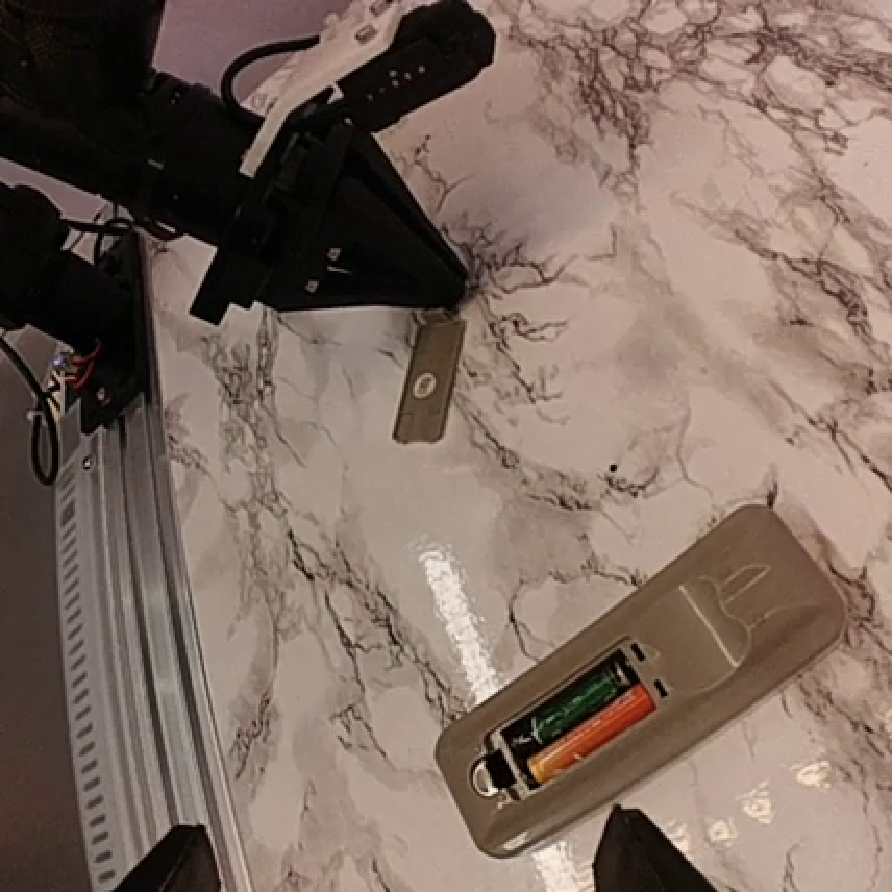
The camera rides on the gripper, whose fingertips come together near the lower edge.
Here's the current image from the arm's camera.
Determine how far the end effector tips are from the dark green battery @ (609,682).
roughly 0.119 m
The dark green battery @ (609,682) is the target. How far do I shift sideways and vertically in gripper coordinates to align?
0.061 m to the right, 0.048 m down
